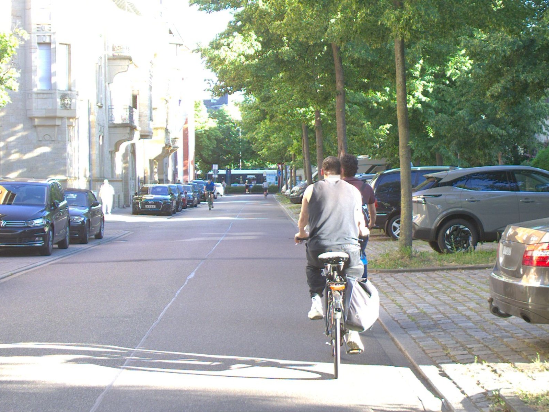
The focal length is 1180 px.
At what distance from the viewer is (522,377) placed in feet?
28.8

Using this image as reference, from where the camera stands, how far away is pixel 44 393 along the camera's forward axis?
8.58m

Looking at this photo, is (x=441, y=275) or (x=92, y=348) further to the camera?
(x=441, y=275)

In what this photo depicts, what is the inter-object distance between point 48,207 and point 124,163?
38.3 metres

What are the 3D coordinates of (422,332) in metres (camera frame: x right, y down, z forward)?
(1.45, 1.23, 11.52)

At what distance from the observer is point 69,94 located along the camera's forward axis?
1952 inches

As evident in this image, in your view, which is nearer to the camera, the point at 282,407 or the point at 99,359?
the point at 282,407

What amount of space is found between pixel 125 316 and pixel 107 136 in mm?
44459

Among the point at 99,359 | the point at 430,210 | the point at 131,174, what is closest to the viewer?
the point at 99,359

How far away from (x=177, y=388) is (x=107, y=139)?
4875 centimetres

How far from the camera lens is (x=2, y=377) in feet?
31.0

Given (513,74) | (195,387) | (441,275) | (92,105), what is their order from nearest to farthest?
(195,387) < (441,275) < (513,74) < (92,105)

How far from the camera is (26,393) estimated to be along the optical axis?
849cm

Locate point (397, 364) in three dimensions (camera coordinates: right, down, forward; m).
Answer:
(1.01, 1.30, 9.72)

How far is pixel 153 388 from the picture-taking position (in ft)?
28.4

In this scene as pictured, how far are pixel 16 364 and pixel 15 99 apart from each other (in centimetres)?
3155

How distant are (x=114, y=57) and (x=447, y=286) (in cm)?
4686

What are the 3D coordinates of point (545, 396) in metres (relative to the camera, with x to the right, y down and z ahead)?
(1.79, 1.25, 7.78)

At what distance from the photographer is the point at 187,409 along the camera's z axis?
25.9 ft

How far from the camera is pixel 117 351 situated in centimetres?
1057

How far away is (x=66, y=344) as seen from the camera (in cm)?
1119

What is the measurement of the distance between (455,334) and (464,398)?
3036 mm

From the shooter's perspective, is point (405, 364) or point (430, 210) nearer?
point (405, 364)
